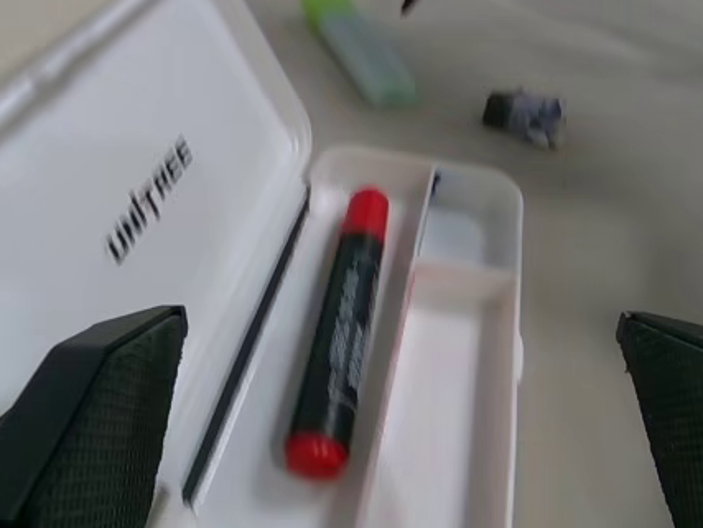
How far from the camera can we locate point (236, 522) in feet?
0.57

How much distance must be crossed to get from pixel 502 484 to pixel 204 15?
18.4 cm

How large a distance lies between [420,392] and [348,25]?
0.810 ft

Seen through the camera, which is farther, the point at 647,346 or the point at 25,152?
the point at 25,152

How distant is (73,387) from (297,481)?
12.5cm

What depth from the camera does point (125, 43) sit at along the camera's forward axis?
19.2 centimetres

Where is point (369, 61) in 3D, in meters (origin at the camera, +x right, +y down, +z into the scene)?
(0.010, -0.109, 0.352)

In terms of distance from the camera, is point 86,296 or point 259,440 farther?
point 259,440

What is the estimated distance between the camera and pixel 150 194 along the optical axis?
19.1cm

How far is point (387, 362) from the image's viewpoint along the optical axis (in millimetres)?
213

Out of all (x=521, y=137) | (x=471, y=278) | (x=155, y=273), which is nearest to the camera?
(x=155, y=273)

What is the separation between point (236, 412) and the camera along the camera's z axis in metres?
0.20

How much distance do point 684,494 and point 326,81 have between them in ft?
0.95

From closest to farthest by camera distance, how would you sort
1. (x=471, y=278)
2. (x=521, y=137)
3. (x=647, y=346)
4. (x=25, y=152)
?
(x=647, y=346) → (x=25, y=152) → (x=471, y=278) → (x=521, y=137)

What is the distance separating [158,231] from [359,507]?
98 mm

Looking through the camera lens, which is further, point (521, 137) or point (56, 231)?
point (521, 137)

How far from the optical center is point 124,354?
0.08 meters

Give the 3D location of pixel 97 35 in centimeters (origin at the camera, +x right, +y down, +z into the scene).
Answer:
(-6.8, -6.1, 17.5)

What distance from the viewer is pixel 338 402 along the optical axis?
185 mm

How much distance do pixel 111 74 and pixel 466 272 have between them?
13.0 centimetres

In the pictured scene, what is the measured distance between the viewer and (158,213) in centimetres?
19.3

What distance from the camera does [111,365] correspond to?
0.07m

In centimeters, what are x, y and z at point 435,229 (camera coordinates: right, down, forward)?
(3.4, -1.4, 26.3)
